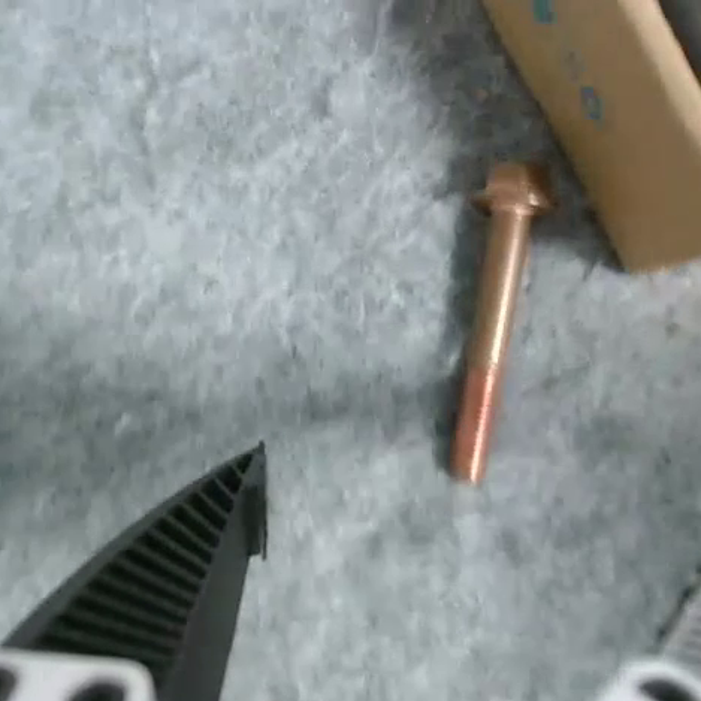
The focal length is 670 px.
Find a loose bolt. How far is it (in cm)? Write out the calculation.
Location: (493, 320)
Endpoints: (449, 462), (521, 163)
Span in pixels = sqrt((521 - 449)**2 + (462 - 163)**2) = 308 px
Physical span ~ 7.3 cm
Distance = focal length * physical span / span in pixels = 670 * 7.3 / 308 = 15.9 cm
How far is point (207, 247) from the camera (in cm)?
17.5
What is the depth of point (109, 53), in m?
0.18
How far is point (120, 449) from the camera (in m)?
0.18
